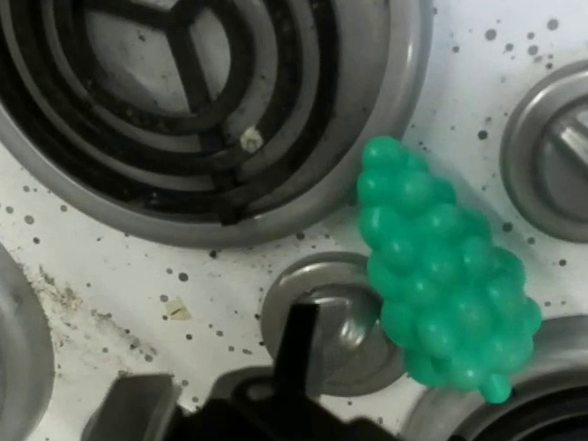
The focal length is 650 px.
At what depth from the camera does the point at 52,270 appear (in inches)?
8.99

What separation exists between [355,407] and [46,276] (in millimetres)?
114

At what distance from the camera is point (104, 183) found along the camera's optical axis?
196 millimetres

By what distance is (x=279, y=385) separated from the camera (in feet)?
0.382

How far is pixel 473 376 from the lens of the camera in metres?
0.167

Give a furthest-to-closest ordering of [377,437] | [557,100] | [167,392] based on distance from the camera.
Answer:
1. [557,100]
2. [167,392]
3. [377,437]

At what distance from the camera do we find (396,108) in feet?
0.575

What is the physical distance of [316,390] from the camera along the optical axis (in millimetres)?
136

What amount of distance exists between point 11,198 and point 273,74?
99 millimetres

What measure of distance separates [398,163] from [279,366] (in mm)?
68

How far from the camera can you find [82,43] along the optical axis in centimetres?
18.4

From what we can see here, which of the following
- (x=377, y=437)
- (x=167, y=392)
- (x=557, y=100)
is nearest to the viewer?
(x=377, y=437)

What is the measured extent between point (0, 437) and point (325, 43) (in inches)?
7.34

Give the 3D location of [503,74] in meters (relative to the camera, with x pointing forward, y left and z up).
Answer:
(0.173, -0.058, 0.040)

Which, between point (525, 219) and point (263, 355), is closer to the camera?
point (525, 219)

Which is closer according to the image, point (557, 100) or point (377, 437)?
point (377, 437)

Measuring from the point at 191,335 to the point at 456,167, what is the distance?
10.7 centimetres

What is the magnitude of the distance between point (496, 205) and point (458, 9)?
57 millimetres

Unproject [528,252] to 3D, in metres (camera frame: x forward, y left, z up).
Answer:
(0.190, -0.072, -0.010)

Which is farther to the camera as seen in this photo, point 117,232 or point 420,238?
point 117,232

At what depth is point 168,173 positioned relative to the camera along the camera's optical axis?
0.189 m

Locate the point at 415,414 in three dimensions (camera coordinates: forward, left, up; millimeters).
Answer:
(217, -42, -67)

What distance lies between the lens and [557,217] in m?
0.178
